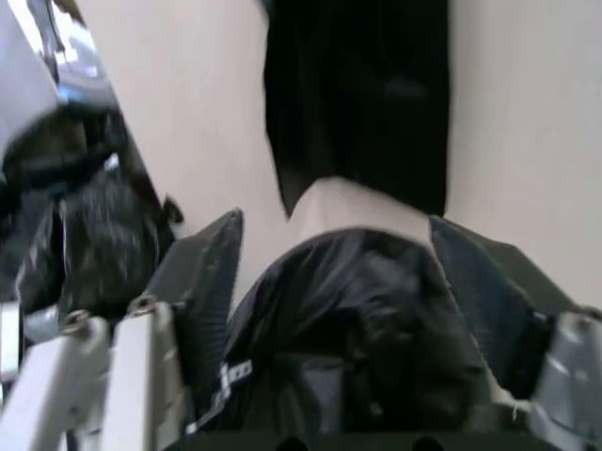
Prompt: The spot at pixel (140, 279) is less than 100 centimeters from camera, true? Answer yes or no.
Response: yes

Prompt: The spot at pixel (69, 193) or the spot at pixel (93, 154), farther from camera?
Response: the spot at pixel (93, 154)

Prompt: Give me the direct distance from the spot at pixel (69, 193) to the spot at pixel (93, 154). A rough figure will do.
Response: ~18 centimeters

